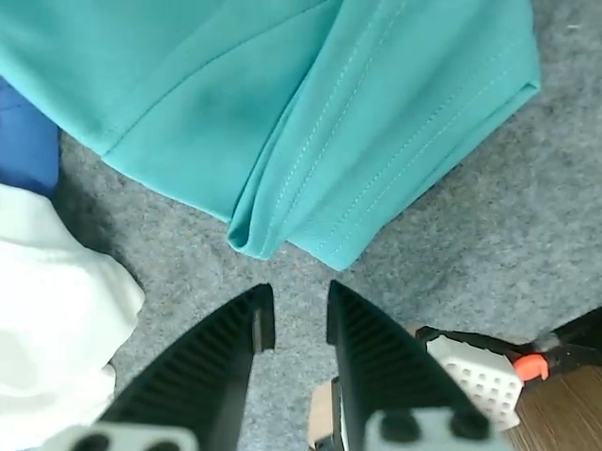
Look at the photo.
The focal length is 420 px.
(1) How far is the spot at pixel x=27, y=433 from where the picture was taken in cm?
Solution: 18.2 centimetres
(2) Estimate depth: the spot at pixel x=420, y=214. (in cm)
Solution: 18.8 centimetres
(3) How much is the distance from the spot at pixel x=591, y=256 to the spot at pixel x=320, y=399 in cm?
Solution: 16.1 centimetres
